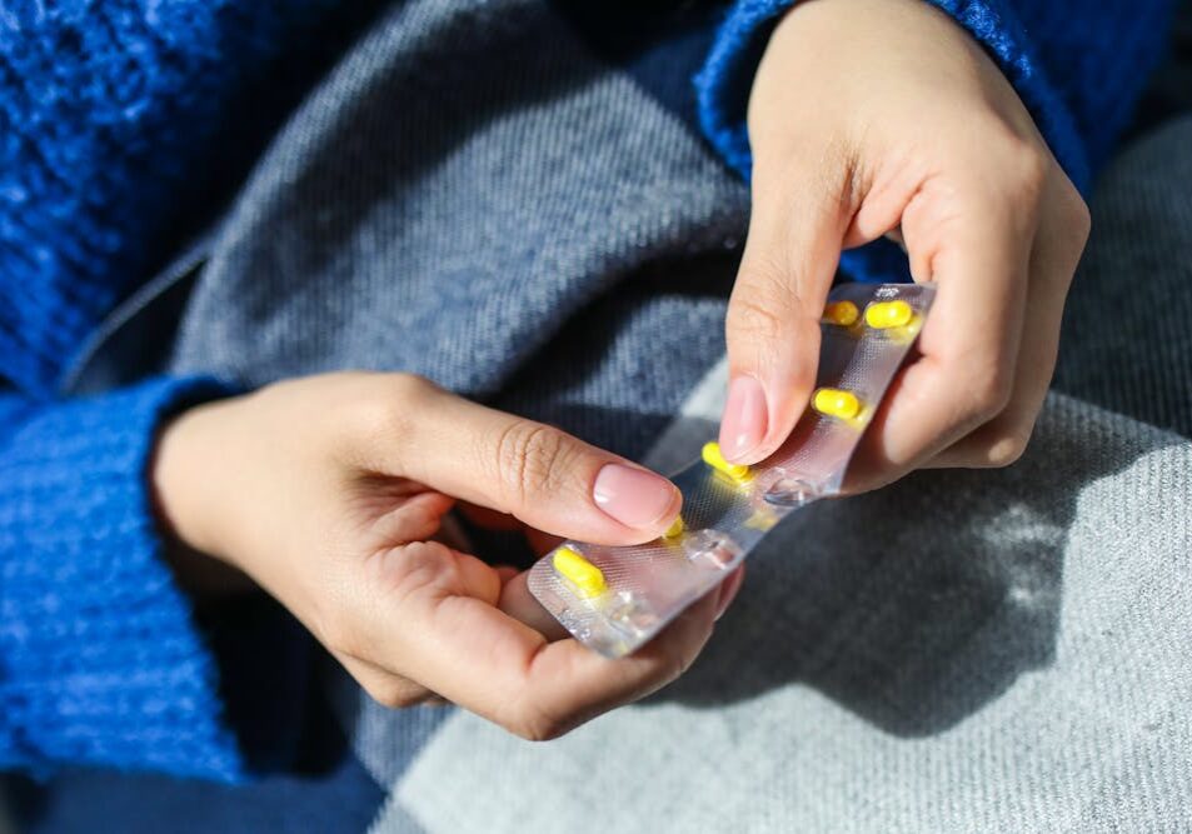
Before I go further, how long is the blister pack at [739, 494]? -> It measures roughly 3.9 inches.
